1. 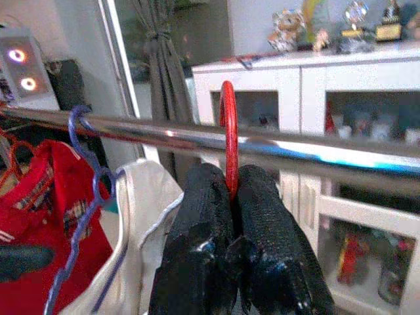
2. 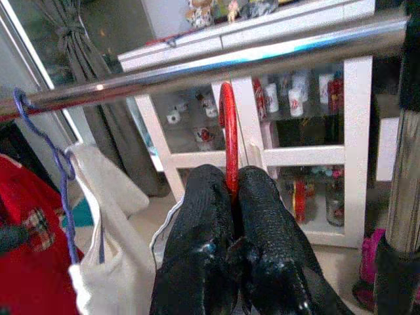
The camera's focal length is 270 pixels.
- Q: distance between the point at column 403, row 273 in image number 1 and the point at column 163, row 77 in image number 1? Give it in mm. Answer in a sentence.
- My estimate is 1173 mm.
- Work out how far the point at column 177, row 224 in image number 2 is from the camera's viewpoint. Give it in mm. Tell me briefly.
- Close to 68 mm.
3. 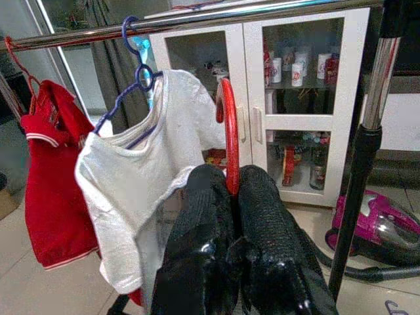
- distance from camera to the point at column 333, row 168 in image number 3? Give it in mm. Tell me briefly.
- Approximately 986 mm.
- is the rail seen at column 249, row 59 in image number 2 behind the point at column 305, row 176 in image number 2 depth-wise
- no
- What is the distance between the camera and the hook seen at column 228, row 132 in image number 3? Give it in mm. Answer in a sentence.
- The camera is 86 mm from the hook seen at column 228, row 132 in image number 3.
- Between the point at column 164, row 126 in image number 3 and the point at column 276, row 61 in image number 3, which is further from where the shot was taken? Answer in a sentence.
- The point at column 276, row 61 in image number 3 lies farther out.
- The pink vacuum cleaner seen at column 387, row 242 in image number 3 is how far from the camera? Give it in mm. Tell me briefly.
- 877 mm, roughly.
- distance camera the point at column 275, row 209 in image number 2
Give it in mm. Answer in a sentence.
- I'd estimate 69 mm.
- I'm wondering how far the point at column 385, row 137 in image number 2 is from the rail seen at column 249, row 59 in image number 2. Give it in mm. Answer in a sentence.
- It comes to 712 mm.
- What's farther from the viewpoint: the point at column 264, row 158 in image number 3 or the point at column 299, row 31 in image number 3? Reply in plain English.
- The point at column 264, row 158 in image number 3, I'd say.
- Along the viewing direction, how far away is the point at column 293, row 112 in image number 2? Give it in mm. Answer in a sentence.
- The depth is 774 mm.
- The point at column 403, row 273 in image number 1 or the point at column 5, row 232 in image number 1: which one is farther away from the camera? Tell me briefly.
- The point at column 403, row 273 in image number 1.
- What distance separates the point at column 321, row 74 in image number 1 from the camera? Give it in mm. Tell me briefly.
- Approximately 625 mm.
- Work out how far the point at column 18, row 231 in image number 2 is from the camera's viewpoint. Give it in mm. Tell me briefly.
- Maybe 192 mm.
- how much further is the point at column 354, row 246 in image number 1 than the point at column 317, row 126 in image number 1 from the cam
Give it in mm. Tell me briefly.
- Something like 156 mm.
